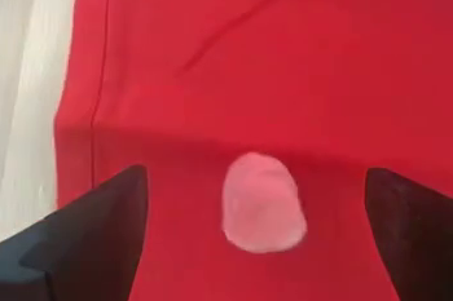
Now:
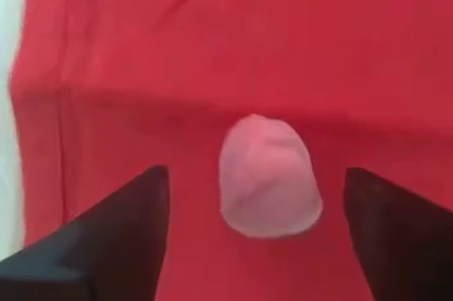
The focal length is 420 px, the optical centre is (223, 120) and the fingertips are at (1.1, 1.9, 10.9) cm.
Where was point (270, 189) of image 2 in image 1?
[263, 211]
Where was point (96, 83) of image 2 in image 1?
[124, 122]
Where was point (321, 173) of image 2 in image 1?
[306, 201]
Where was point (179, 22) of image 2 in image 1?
[193, 75]
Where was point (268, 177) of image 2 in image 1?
[262, 201]
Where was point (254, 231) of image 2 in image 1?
[250, 247]
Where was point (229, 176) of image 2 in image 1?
[230, 200]
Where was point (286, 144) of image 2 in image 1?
[278, 174]
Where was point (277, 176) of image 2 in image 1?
[270, 200]
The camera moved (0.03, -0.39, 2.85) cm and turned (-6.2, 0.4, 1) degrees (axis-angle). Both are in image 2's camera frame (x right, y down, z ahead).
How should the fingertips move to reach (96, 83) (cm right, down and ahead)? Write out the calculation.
In image 1: (124, 122)
Lens distortion: small
Without the rotation = (124, 122) rotated by (6.2, -0.4, -1) degrees = (120, 78)
Parallax in x = 120 - 96 = 24 px
Pixels from centre = 120 - 223 = -103 px
Depth = (focal length * move right - pixels from centre * move ahead) / parallax = (420 * 0.03 - (-103) * 2.85) / 24 = (12.6 - (-293.55)) / 24 = 306.15 / 24 = 12.8 cm
Right of the camera = (x - centre x) * depth / focal length = (96 - 223) * 12.8 / 420 = -3.9 cm
Down from the camera = (y - centre y) * depth / focal length = (83 - 120) * 12.8 / 420 = -1.1 cm
From the fingertips = (right, down, depth) - fingertips = (-3.9, -1.1, 12.8) - (1.1, 1.9, 10.9) = (-5.0, -3.0, 1.9) cm
Between the fingers? no
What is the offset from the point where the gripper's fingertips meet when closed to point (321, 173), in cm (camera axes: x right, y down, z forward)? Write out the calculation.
In image 1: (306, 201)
Lens distortion: small
Without the rotation = (306, 201) rotated by (6.2, -0.4, -1) degrees = (303, 153)
Parallax in y = 153 - 173 = -20 px
Pixels from centre = 153 - 120 = 33 px
Depth = (focal length * move down - pixels from centre * move ahead) / parallax = (420 * (-0.39) - 33 * 2.85) / (-20) = (-163.8 - 94.05) / (-20) = -257.85 / (-20) = 12.9 cm
Right of the camera = (x - centre x) * depth / focal length = (321 - 223) * 12.9 / 420 = 3.0 cm
Down from the camera = (y - centre y) * depth / focal length = (173 - 120) * 12.9 / 420 = 1.6 cm
From the fingertips = (right, down, depth) - fingertips = (3.0, 1.6, 12.9) - (1.1, 1.9, 10.9) = (1.9, -0.3, 2.0) cm
Between the fingers? no
